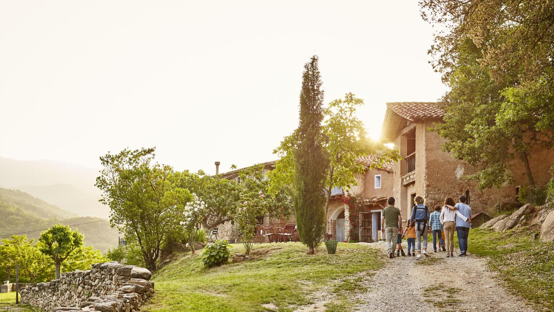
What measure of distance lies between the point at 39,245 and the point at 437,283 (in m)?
40.8

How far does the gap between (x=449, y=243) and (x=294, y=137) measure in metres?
5.99

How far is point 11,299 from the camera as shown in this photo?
24.7m

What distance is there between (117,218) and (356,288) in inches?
470

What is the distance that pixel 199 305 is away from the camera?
28.9 feet

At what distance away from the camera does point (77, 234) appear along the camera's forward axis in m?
38.2

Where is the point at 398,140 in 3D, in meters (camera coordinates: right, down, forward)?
(6.77, -0.88, 26.25)

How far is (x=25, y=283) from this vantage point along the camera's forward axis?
30359mm

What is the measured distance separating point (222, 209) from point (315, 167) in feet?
55.6

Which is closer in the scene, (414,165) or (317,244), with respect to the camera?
(317,244)

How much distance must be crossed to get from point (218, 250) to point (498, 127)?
11161 mm

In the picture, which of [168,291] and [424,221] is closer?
[168,291]

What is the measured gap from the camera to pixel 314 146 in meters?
15.7

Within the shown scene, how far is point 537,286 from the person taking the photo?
29.8 ft

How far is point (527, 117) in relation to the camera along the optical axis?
16484 millimetres

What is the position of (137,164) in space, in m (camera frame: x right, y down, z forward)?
(-5.76, 0.36, 19.45)

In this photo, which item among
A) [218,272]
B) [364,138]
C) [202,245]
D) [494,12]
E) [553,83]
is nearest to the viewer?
[494,12]

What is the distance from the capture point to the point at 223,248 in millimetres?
16312

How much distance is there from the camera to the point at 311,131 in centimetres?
1581

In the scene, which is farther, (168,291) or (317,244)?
(317,244)

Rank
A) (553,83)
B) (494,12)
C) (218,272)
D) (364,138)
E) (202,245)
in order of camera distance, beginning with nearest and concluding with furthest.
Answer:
(494,12)
(553,83)
(218,272)
(364,138)
(202,245)

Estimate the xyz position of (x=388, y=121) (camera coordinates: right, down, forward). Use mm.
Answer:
(6187, -1900, 26078)

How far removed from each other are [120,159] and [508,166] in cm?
1661
